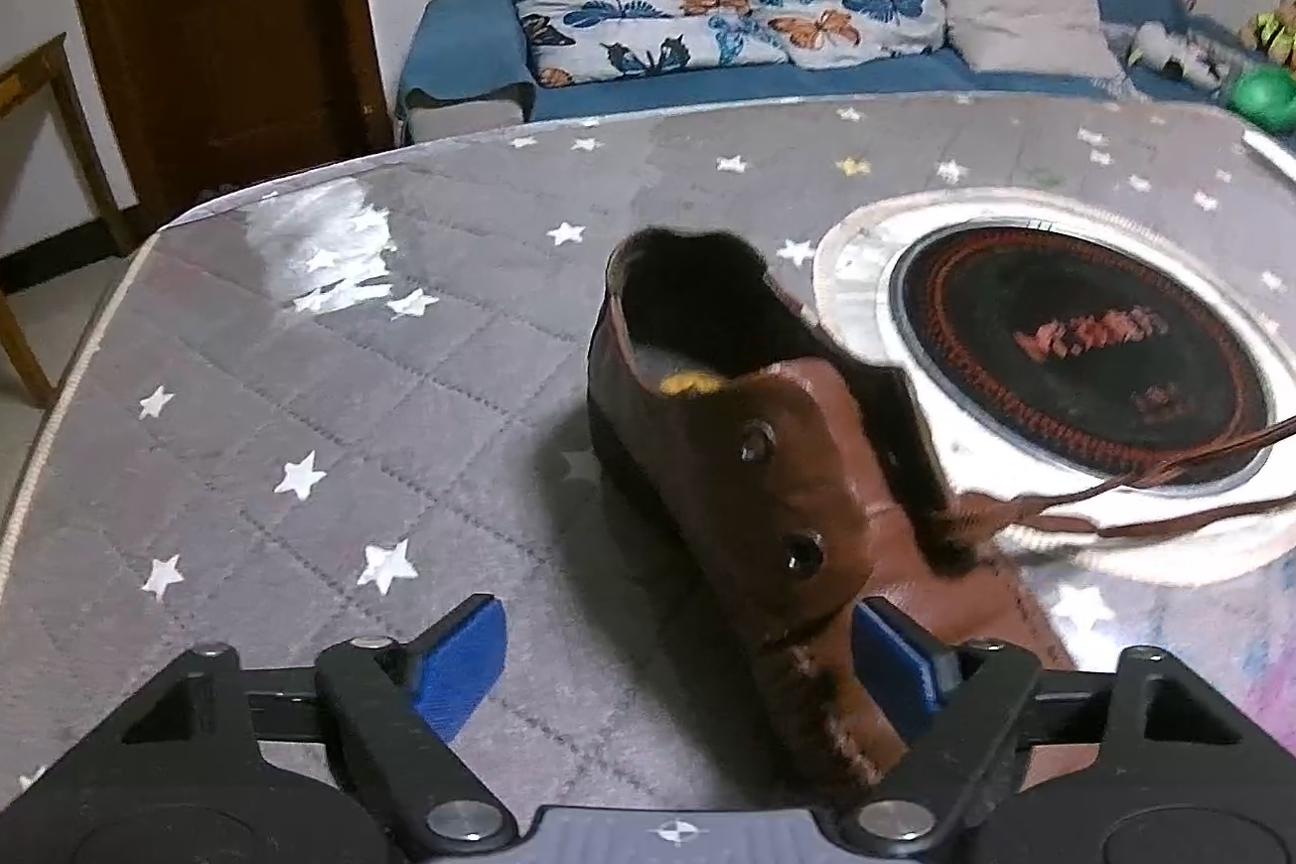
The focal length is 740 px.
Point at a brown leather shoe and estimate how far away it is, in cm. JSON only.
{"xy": [785, 453], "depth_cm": 17.7}
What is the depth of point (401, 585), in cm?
26.0
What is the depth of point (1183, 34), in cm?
189.4
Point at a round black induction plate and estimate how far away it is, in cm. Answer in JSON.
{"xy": [1077, 346], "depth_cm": 36.2}
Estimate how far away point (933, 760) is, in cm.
7.0
